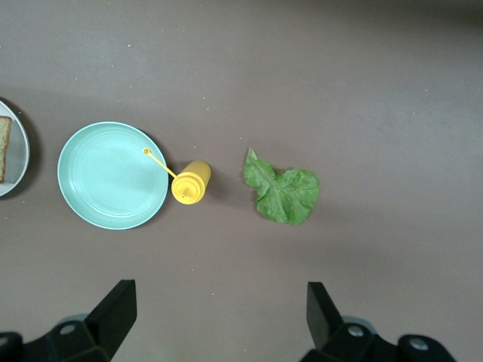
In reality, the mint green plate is 19.7 cm wide.
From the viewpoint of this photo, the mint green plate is 54.7 cm away.
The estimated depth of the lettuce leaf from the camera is 55.7 cm.
